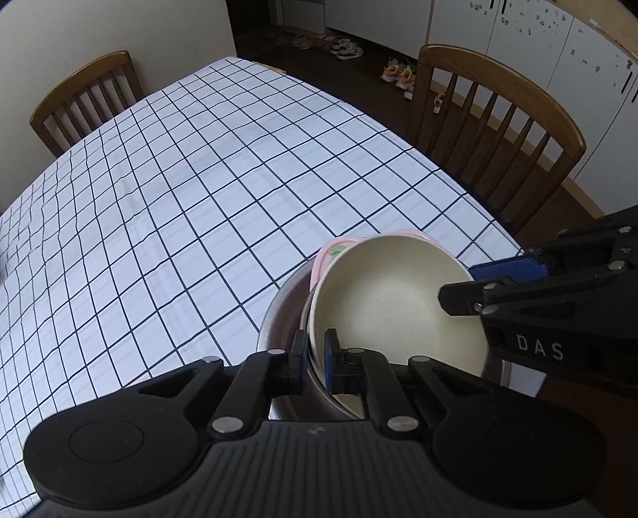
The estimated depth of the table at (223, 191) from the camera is 13.3 in.
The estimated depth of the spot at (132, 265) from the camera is 11.7 in.
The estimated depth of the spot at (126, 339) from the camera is 10.2 in.
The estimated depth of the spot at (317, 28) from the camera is 80.3 in.
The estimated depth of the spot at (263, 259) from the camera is 11.6 in.
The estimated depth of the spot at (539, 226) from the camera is 46.8 in.
